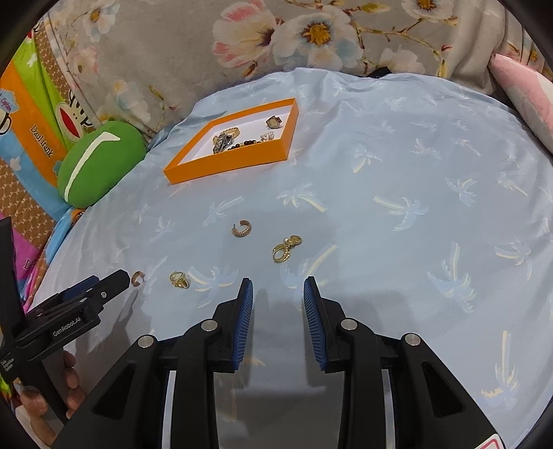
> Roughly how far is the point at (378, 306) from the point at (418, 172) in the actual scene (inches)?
6 inches
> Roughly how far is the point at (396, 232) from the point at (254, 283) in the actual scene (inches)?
4 inches
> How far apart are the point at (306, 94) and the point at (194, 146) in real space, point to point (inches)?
10 inches
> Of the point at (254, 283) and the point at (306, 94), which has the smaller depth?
The point at (254, 283)
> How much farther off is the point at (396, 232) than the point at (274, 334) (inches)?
1 inch
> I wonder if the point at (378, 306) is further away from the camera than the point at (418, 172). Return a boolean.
False
